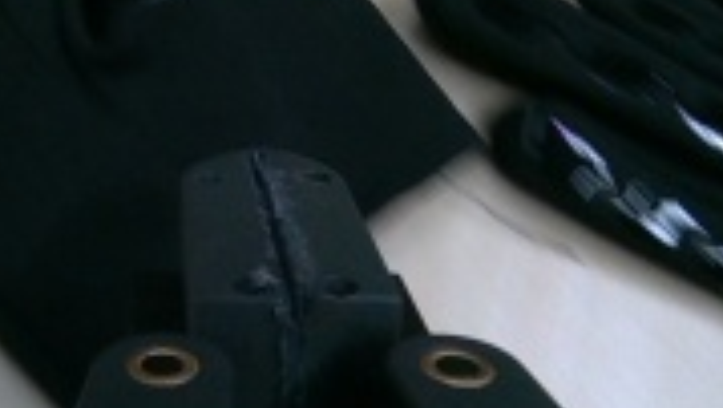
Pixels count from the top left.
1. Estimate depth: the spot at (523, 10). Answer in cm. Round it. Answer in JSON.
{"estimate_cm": 19}
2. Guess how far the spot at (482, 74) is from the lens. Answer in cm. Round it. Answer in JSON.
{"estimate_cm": 19}
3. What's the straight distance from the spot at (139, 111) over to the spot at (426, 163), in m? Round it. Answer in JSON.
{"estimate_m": 0.05}
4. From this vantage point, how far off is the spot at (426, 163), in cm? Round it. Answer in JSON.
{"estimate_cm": 16}
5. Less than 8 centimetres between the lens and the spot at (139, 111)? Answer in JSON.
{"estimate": false}
